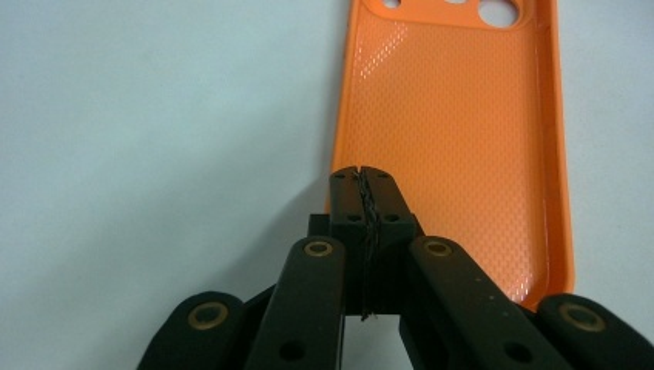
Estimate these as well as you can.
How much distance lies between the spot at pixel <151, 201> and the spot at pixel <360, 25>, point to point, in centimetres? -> My estimate is 10.4 centimetres.
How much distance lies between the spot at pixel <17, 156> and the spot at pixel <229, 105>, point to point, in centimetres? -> My estimate is 7.8 centimetres.
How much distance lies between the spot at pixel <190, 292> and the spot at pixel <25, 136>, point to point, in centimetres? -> My estimate is 8.8 centimetres.
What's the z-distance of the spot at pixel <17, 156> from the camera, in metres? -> The depth is 0.121 metres.
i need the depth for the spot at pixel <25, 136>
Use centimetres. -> Maybe 12.3 centimetres.
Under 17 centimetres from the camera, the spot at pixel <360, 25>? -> Yep
